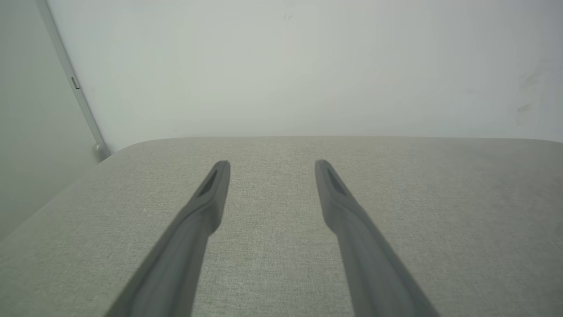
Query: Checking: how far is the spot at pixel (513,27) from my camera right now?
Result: 54.0 centimetres
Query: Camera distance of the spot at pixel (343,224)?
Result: 7.3 centimetres
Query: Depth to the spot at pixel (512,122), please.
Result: 67.0 centimetres
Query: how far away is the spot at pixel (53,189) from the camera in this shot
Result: 60.5 centimetres
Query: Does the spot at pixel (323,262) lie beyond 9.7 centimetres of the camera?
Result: yep
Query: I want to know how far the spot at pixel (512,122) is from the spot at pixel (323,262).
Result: 87.2 centimetres
